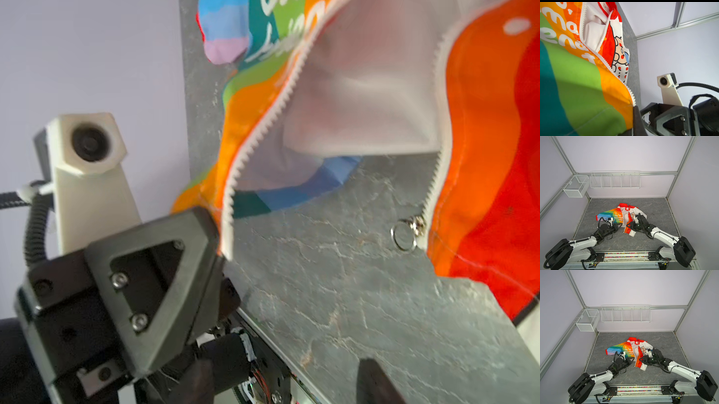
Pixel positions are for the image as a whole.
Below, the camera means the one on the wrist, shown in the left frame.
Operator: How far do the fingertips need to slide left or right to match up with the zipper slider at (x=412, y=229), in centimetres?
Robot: Roughly 8.7cm right for the zipper slider at (x=412, y=229).
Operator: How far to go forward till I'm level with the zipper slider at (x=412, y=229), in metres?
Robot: Still 0.121m.
